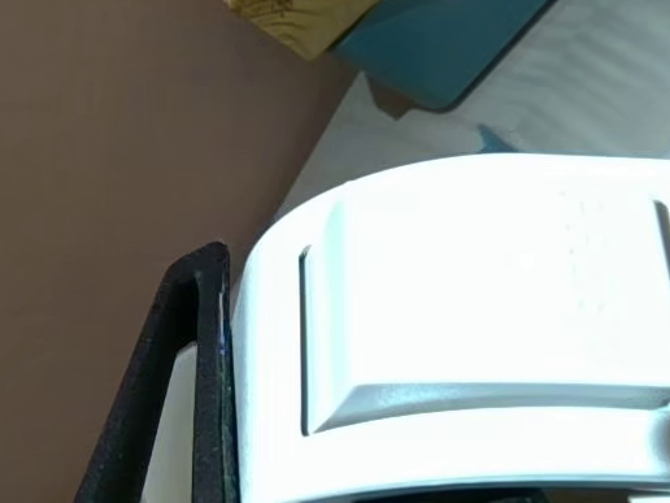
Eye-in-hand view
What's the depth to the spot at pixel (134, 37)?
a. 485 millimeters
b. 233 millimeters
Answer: a
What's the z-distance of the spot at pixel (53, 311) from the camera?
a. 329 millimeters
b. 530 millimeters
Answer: b
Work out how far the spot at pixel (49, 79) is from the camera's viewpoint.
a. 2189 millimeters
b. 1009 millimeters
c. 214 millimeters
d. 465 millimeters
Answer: d
